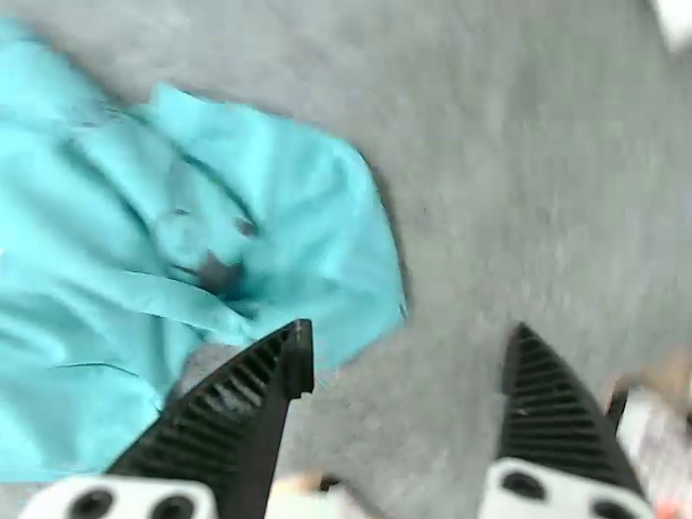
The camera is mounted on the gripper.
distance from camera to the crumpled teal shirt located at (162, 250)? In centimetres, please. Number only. 24.0
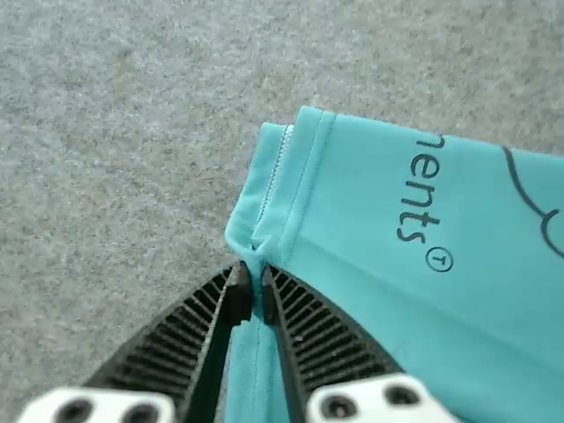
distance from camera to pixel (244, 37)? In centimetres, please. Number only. 23.5
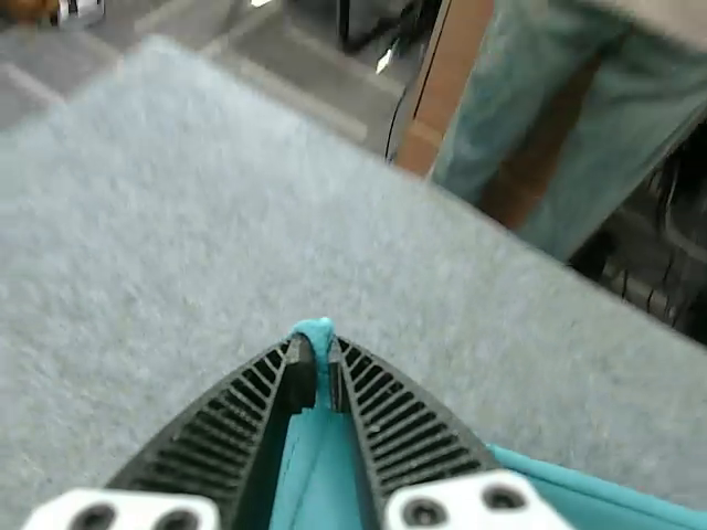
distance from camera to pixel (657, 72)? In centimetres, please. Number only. 72.4
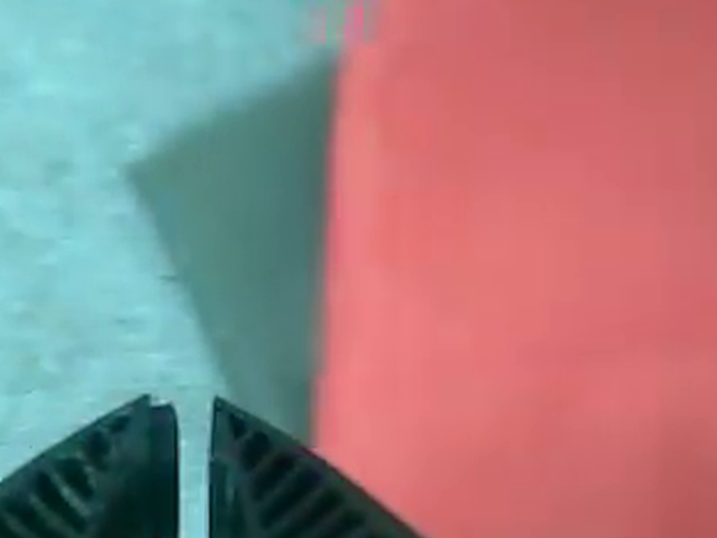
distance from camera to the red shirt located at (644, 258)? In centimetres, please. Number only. 19.0
